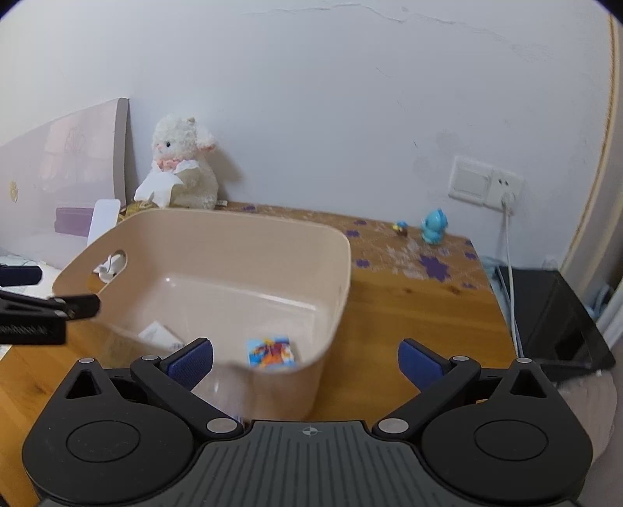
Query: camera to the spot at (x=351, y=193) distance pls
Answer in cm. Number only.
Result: 60.5
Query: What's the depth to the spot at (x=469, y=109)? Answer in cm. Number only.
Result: 44.2
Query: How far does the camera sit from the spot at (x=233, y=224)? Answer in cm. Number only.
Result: 35.0
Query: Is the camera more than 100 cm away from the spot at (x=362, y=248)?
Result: No.
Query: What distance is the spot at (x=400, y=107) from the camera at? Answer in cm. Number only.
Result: 48.0
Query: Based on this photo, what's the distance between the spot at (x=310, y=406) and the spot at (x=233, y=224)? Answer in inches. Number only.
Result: 9.0
